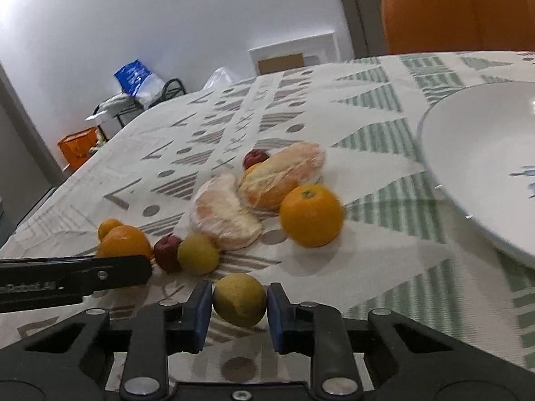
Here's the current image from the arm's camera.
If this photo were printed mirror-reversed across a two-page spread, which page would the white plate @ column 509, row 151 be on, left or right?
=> left
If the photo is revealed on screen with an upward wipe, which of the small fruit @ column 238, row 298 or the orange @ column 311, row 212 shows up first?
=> the small fruit
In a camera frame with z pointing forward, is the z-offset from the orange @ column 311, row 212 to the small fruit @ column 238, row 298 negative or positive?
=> negative
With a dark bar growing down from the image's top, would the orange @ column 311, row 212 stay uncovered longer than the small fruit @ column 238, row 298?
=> no
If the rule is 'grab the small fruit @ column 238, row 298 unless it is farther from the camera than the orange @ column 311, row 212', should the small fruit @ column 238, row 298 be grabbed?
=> yes
